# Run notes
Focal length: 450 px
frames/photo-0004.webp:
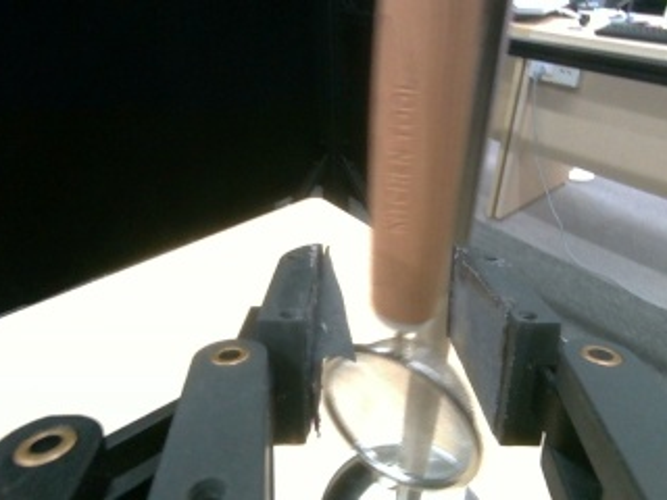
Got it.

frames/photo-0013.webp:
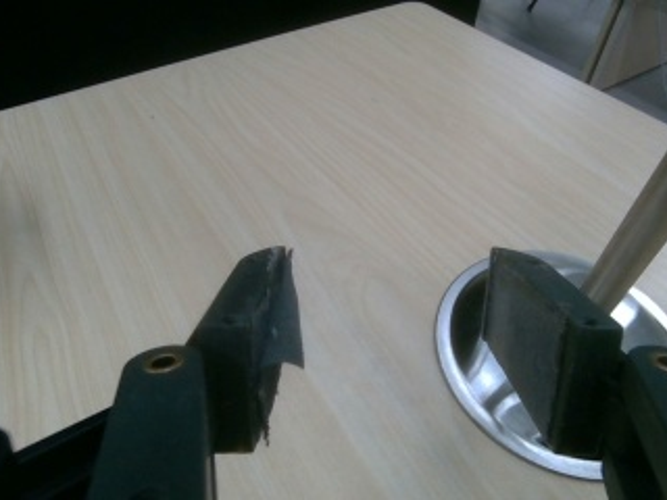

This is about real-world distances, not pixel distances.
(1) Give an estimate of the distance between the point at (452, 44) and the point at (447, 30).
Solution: About 1.6 in apart.
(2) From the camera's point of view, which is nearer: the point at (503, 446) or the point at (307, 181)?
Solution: The point at (503, 446) is closer.
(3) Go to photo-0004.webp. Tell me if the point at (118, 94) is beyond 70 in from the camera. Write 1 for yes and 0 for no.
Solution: 0
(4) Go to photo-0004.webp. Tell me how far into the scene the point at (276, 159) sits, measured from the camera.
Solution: I'd say 40.3 in.
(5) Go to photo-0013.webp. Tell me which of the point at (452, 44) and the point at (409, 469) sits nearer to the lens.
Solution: Closer: the point at (409, 469)
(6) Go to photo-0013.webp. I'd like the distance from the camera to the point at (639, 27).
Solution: Roughly 57.1 in from the viewpoint.
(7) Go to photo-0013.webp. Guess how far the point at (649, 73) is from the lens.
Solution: Roughly 66.2 in from the viewpoint.
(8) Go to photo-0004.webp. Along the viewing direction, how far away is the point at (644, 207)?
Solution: Looks like 76.6 in.
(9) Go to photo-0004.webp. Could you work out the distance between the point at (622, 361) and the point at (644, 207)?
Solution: I get 91.1 in.
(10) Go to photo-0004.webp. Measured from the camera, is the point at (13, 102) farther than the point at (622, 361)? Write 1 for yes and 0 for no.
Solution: 1
